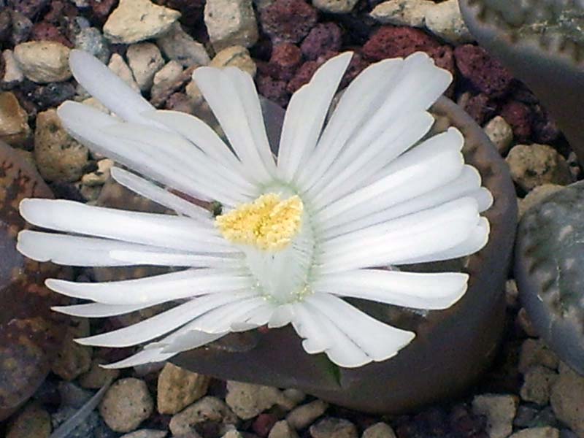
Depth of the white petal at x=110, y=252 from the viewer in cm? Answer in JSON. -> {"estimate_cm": 13.2}
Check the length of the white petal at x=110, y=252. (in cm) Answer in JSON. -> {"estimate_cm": 1.7}
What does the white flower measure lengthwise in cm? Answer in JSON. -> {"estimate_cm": 3.4}
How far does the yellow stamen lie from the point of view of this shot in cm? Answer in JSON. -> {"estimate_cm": 12.9}
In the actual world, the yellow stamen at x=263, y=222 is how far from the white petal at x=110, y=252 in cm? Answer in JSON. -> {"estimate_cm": 1.2}
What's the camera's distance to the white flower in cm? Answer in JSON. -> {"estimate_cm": 13.1}
